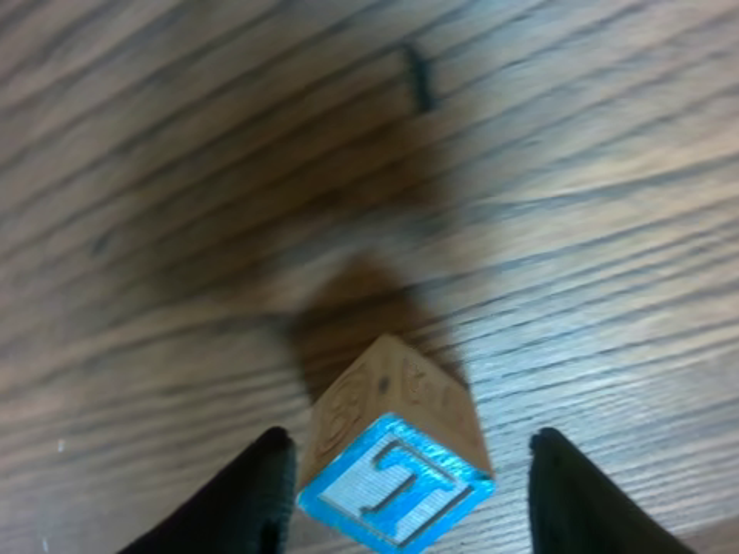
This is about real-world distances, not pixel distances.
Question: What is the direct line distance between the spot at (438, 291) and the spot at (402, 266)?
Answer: 0.010 m

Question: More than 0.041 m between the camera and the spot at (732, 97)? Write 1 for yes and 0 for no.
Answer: 1

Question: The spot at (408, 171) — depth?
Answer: 0.104 m

